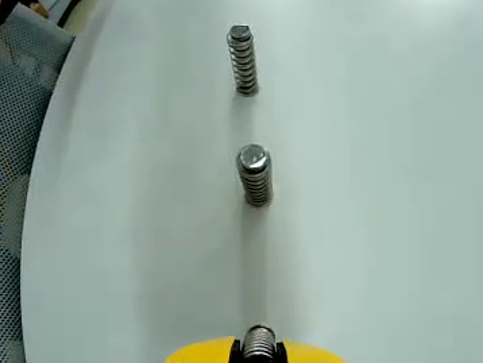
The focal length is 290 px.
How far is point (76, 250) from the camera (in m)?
0.174
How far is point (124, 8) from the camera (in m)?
0.238
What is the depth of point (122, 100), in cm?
20.2
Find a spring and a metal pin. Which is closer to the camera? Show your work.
Spring: at (242, 49), depth: about 14.9 cm
Metal pin: at (254, 159), depth: about 11.8 cm
Depths: 11.8 < 14.9
Closer: metal pin
